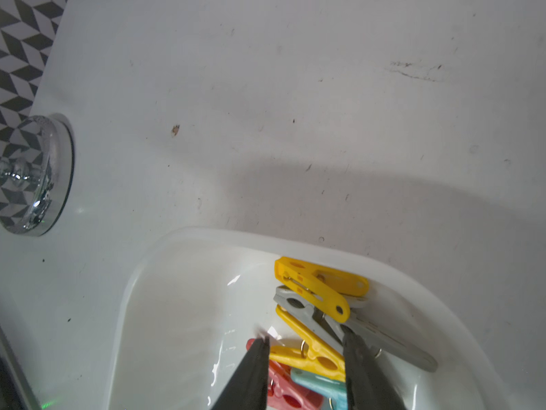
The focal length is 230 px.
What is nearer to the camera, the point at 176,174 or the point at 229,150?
the point at 229,150

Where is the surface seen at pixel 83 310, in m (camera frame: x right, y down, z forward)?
(-0.192, 0.100, 0.240)

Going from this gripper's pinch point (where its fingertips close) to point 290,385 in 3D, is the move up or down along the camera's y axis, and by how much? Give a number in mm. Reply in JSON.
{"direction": "down", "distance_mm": 47}

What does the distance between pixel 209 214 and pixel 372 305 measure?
0.426ft

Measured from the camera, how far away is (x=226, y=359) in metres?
0.16

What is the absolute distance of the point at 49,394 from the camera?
0.25 meters

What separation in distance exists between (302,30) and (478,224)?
166 millimetres

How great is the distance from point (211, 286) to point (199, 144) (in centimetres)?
11.0

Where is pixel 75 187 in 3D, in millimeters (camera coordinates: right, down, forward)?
(-227, -18, 275)

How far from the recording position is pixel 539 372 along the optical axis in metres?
0.10

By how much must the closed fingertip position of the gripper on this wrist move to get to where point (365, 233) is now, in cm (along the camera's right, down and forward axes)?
(4.7, -3.7, 4.3)

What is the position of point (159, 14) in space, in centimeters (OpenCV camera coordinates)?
(-11.7, -18.4, 24.7)

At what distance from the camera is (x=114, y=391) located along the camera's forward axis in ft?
0.41

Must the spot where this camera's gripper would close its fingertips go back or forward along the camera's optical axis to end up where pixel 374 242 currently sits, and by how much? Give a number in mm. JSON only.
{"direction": "forward", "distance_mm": 40}

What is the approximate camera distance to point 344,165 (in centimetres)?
14.6

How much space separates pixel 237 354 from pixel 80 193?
24.8 cm

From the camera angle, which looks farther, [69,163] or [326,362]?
[69,163]

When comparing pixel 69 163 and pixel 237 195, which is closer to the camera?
pixel 237 195

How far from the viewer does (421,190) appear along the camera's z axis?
12.6 cm

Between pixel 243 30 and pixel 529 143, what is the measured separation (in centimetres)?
20.6

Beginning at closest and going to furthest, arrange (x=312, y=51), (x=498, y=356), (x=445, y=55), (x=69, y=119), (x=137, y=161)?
(x=498, y=356)
(x=445, y=55)
(x=312, y=51)
(x=137, y=161)
(x=69, y=119)

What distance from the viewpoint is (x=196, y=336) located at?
15.7cm

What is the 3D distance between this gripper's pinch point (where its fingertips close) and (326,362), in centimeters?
5.0

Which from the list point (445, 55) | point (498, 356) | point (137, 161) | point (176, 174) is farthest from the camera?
point (137, 161)

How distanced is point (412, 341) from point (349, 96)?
141 millimetres

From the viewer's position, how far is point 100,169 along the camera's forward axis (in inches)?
10.19

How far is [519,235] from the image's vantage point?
4.17 inches
